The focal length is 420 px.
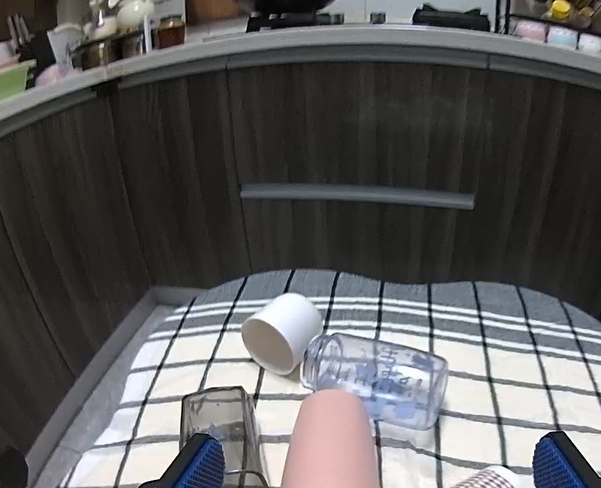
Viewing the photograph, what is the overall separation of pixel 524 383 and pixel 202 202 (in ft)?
3.195

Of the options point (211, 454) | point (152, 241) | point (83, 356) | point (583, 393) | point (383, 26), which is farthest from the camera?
point (152, 241)

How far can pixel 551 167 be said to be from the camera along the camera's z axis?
0.831 metres

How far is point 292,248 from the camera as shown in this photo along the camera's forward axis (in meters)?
1.141

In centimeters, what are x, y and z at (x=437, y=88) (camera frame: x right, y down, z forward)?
(28.3, -35.4, 84.1)

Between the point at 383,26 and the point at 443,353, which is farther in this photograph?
the point at 383,26

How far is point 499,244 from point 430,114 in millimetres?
372

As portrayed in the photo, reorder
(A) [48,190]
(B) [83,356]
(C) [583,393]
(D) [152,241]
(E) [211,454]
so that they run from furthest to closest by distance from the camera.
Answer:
(D) [152,241] > (B) [83,356] > (A) [48,190] > (C) [583,393] > (E) [211,454]

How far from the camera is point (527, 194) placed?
883 millimetres

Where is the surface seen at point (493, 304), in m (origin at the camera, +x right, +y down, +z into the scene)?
(0.242, 0.072, 0.481)

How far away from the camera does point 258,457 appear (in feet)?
1.019

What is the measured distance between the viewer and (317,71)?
2.952ft

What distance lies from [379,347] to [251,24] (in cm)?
107.1

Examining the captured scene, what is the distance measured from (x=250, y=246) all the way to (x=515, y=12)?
1103 mm

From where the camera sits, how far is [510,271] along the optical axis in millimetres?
982

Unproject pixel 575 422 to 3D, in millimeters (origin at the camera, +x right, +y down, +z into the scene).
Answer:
(261, 164, 306)

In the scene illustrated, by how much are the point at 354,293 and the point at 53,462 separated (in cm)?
94.3

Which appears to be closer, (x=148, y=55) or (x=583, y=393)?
(x=583, y=393)

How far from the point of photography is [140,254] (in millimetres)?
1293

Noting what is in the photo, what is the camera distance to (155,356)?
1.516ft

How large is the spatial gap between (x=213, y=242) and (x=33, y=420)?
2.326ft

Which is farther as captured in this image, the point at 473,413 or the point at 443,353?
the point at 443,353

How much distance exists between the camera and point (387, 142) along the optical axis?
3.068 feet
